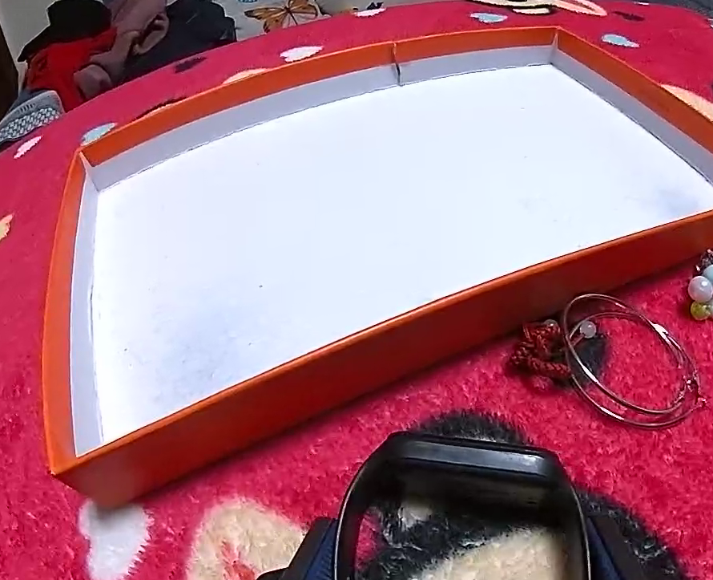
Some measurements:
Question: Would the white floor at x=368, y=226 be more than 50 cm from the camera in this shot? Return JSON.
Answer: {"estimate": false}

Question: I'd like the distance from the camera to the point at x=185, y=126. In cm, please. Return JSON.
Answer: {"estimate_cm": 25.3}

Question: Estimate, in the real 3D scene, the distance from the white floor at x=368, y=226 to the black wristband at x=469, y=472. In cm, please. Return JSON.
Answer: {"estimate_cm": 11.4}

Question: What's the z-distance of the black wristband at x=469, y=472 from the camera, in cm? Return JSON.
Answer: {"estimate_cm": 10.6}

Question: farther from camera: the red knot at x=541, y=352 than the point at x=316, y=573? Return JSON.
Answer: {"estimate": true}

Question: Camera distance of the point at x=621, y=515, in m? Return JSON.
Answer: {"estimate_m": 0.107}

